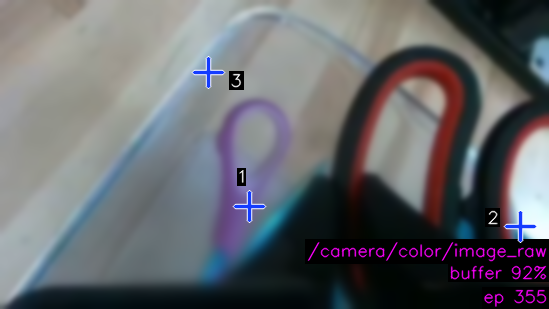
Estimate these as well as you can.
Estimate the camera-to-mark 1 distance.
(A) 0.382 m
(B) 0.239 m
B
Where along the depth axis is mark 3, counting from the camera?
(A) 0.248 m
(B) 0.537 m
A
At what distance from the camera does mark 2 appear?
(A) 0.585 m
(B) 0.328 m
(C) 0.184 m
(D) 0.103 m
B
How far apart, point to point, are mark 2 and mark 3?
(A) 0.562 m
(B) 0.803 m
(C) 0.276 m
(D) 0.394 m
C
